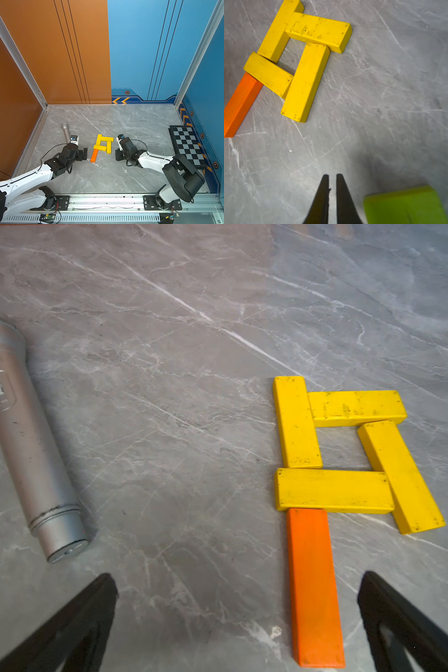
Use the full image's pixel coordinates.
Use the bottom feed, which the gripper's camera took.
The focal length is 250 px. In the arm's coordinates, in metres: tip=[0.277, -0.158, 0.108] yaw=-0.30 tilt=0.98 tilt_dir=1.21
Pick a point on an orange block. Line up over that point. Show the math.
Orange block: at (313, 588)
Spot straight below the gripper: (228, 588)
Error right in the picture ≈ 0.057 m
Error up in the picture ≈ -0.001 m
Picture right, in the arm's axes = (cos(yaw), sin(yaw)) = (cos(-0.30), sin(-0.30)) = (0.955, -0.296)
Picture up, in the arm's axes = (-sin(yaw), cos(yaw)) = (0.296, 0.955)
Move = error right * picture right + error up * picture up = 0.057 * (0.955, -0.296) + (-0.001) * (0.296, 0.955) = (0.054, -0.018) m
Goal = tip + move = (0.277, -0.158) + (0.054, -0.018) = (0.331, -0.176) m
Length of the move = sqrt(0.054^2 + (-0.018)^2) = 0.057 m
Lined up already (within 0.02 m)? 0.057 >= 0.02, so no
